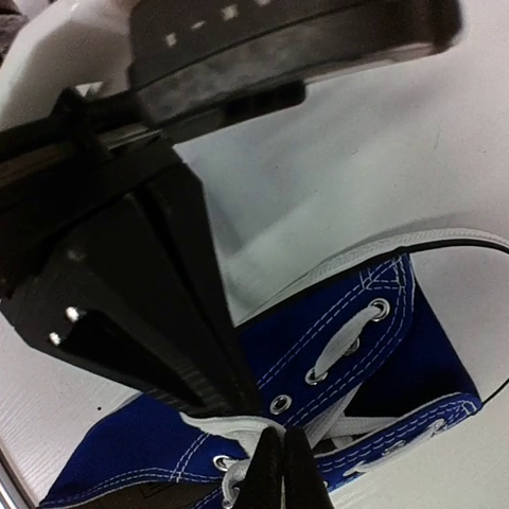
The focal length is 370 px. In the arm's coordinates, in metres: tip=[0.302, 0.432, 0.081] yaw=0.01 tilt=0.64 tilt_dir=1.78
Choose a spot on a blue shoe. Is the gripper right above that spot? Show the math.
Blue shoe: pixel (354, 363)
Spot straight below the gripper: (292, 438)
Gap right in the picture: about 0.019 m
Gap up in the picture: about 0.017 m
Picture right, in the arm's axes = (cos(yaw), sin(yaw)) = (cos(0.01), sin(0.01)) = (1.000, 0.010)
Picture up, in the arm's axes = (-sin(yaw), cos(yaw)) = (-0.010, 1.000)
Move = gap right * picture right + gap up * picture up = 0.019 * (1.000, 0.010) + 0.017 * (-0.010, 1.000) = (0.019, 0.017) m
Goal = tip + move = (0.302, 0.432) + (0.019, 0.017) = (0.321, 0.449) m
Length of the move = sqrt(0.019^2 + 0.017^2) = 0.025 m
Lined up (within 0.02 m)? 0.025 >= 0.02, so no
